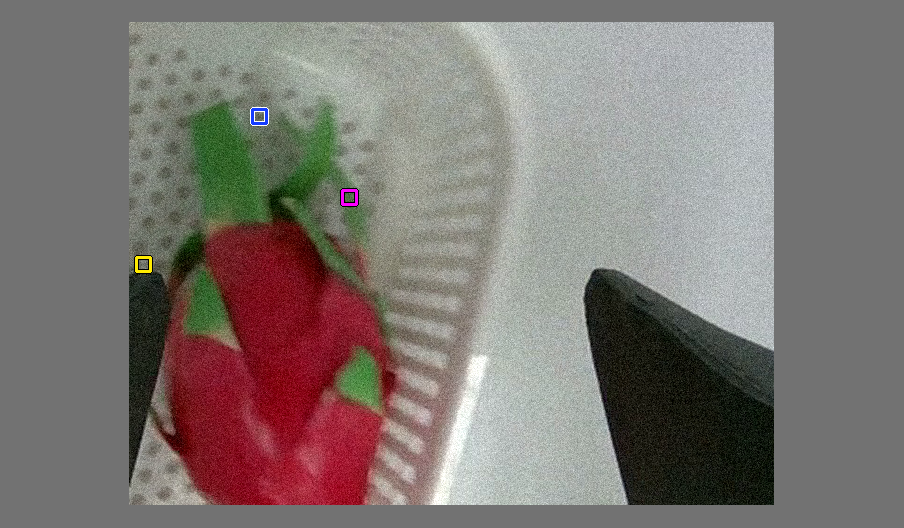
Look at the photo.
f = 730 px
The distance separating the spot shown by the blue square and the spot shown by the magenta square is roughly 5.7 cm.
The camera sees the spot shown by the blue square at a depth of 33.1 cm.
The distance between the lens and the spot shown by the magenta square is 34.0 cm.
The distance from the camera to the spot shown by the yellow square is 31.7 cm.
